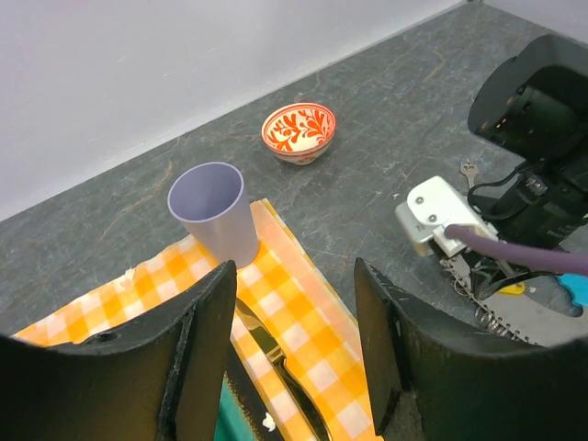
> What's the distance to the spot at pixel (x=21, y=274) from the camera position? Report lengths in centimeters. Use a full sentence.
The spot at pixel (x=21, y=274) has a depth from the camera of 53.8cm.
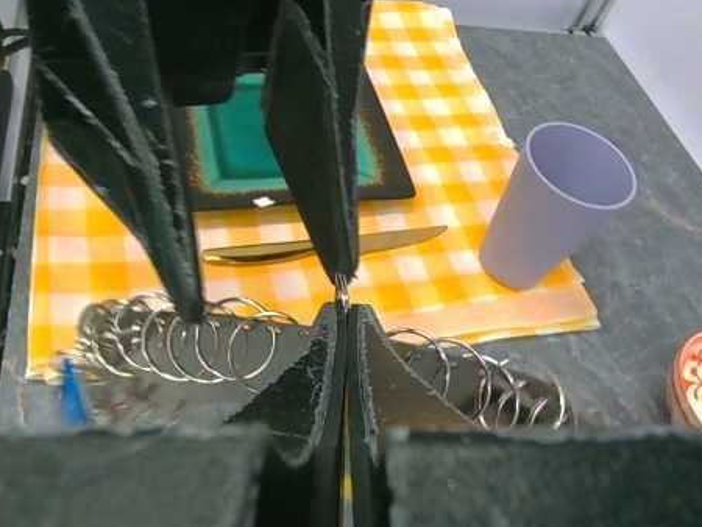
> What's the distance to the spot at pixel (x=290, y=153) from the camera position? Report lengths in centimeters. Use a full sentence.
The spot at pixel (x=290, y=153) has a depth from the camera of 18.3cm.
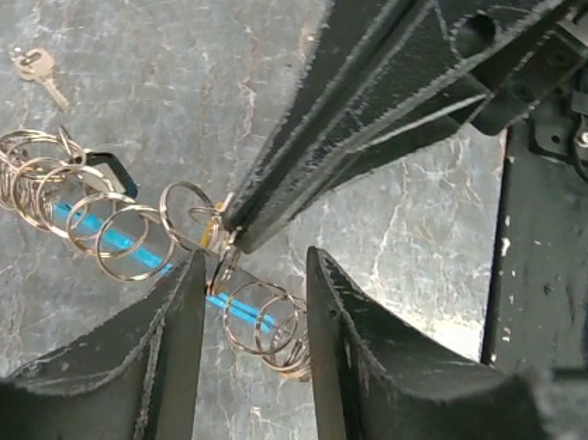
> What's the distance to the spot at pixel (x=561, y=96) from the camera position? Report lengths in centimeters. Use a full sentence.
The spot at pixel (x=561, y=96) has a depth from the camera of 39.7cm.
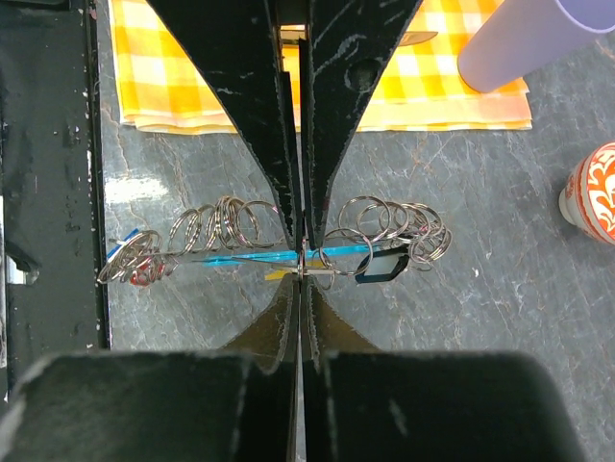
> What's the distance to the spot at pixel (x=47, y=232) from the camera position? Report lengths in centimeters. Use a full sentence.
The spot at pixel (x=47, y=232) has a depth from the camera of 28.7cm.
